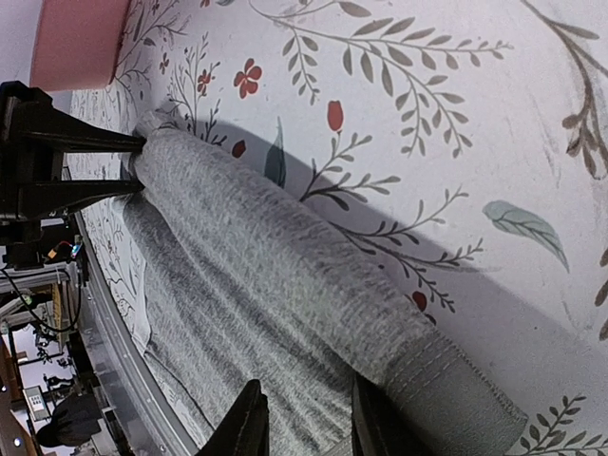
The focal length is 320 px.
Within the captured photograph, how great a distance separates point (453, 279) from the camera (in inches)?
2.99

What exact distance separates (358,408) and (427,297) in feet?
0.117

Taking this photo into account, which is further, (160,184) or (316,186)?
(160,184)

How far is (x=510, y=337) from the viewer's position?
0.217ft

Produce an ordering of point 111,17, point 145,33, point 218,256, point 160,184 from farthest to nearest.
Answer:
point 111,17
point 145,33
point 160,184
point 218,256

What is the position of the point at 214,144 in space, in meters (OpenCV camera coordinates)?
(-0.041, -0.037, 0.140)

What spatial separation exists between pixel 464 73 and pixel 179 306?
0.172 meters

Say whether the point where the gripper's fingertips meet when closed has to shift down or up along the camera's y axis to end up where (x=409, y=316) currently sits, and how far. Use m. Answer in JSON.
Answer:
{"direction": "up", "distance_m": 0.029}

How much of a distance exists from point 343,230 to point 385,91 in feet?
0.140

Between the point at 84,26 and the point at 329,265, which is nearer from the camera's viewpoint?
the point at 329,265

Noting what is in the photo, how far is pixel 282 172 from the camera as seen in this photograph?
0.367 ft

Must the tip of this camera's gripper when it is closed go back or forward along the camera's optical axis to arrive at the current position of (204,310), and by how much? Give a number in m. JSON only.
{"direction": "forward", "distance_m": 0.060}

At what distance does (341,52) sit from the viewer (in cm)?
8.9

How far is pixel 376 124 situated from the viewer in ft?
0.280

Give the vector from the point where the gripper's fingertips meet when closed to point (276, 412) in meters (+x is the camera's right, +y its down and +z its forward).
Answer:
(-0.014, 0.028, 0.030)

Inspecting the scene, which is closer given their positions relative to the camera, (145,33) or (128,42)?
(145,33)

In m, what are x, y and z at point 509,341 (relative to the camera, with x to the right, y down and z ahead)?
(0.051, 0.029, 0.066)

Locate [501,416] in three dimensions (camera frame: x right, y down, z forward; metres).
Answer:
(0.051, 0.050, 0.064)

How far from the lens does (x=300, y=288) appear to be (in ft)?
0.310

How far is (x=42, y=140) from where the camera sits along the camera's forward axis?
14.1 cm

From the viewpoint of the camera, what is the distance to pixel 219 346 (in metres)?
0.148

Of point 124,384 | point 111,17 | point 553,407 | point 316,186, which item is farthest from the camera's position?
point 124,384

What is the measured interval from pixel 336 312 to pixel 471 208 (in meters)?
0.045

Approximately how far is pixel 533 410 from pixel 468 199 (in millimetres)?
60

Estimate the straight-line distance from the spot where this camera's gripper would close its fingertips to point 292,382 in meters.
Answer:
0.023

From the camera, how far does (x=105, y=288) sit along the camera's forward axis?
383 millimetres

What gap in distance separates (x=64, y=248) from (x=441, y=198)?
0.589m
